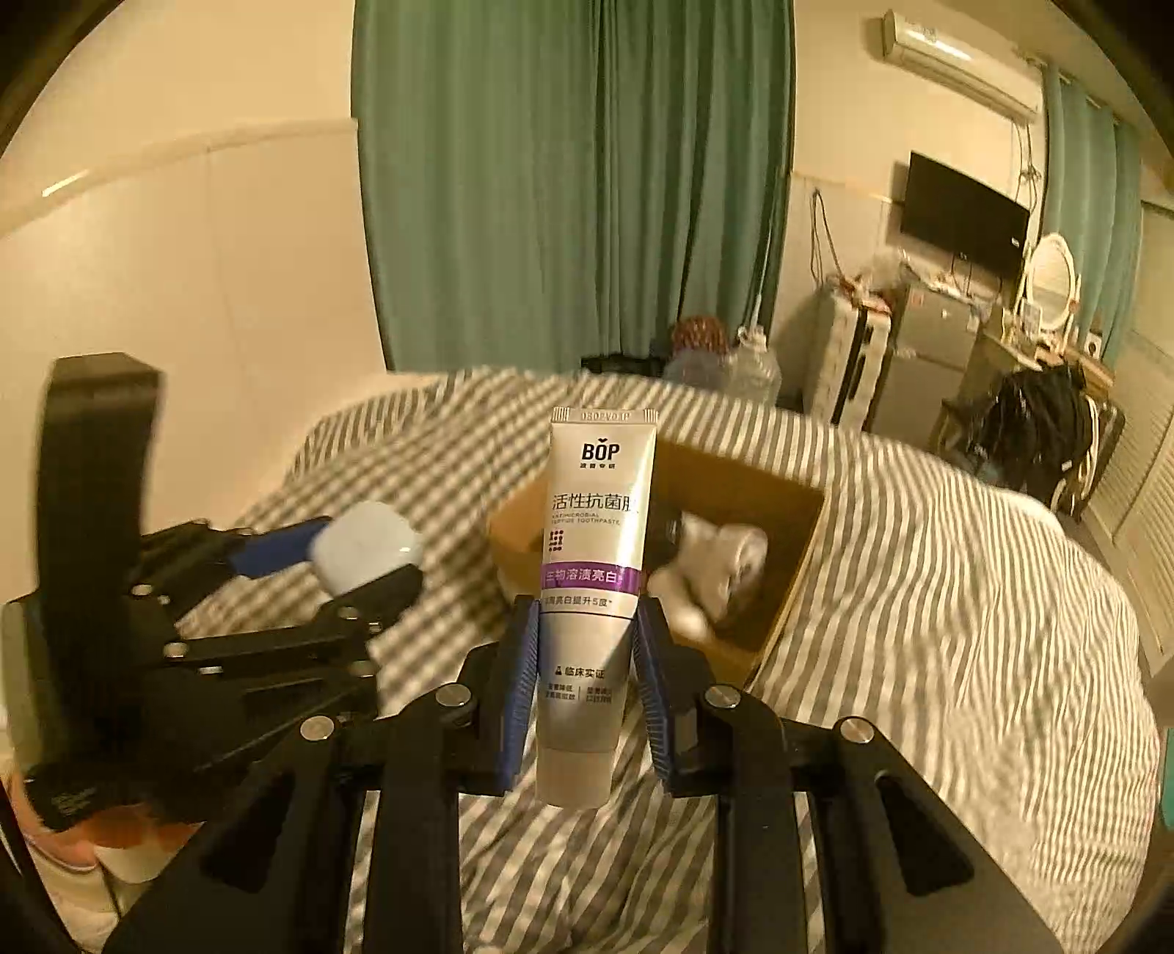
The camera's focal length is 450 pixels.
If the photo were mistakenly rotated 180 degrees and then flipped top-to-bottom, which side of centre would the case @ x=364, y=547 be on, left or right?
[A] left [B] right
[B] right
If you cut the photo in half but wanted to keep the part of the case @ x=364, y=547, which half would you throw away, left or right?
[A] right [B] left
[A] right
